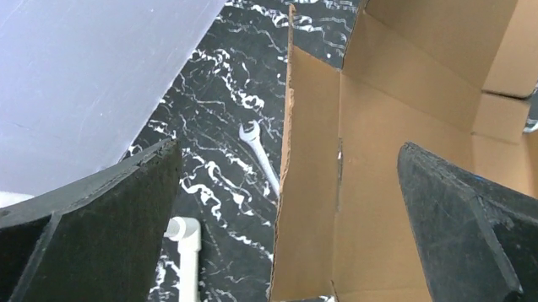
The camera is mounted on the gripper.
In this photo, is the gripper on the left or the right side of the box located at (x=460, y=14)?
left

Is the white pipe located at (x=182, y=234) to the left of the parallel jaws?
Yep.

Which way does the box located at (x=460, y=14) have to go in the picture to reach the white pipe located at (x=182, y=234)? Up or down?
down

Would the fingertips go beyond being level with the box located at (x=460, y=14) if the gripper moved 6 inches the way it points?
Nope.

